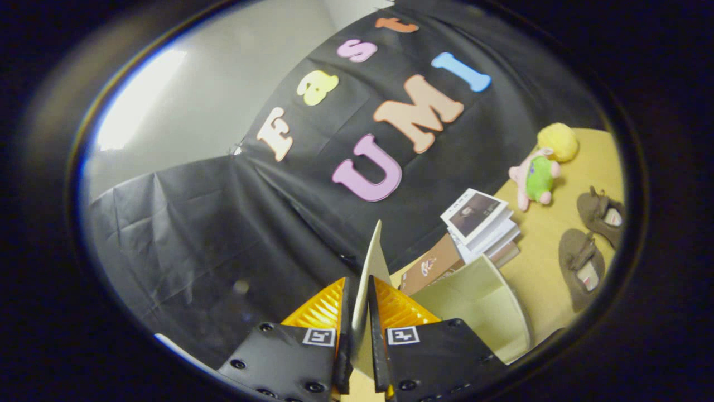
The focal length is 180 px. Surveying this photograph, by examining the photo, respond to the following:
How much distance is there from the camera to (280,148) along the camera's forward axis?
1031mm

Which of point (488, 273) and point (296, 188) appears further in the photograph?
point (296, 188)

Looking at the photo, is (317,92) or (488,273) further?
(317,92)

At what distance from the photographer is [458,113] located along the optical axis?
660mm

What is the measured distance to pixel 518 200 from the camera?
475mm

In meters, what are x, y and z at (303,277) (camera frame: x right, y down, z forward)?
(-0.268, 0.370, 0.766)

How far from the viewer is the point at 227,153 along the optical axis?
113.8 centimetres

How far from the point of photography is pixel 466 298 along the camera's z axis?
30.6cm

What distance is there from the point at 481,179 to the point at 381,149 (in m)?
0.524

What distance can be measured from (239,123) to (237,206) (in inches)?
31.20

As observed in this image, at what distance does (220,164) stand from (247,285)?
0.883 metres

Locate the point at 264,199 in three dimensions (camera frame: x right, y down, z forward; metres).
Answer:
(-0.565, -0.059, 0.965)

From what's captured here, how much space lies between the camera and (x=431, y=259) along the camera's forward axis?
601 mm

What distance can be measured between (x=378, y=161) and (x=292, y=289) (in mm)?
809

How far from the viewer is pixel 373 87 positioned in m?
0.735

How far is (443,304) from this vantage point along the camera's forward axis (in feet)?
1.058

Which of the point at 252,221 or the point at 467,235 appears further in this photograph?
the point at 252,221

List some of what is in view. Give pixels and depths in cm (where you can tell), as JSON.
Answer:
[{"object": "table", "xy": [544, 240]}, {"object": "open box", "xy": [484, 304], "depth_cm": 28.0}, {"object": "stuffed doll", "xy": [540, 167]}]
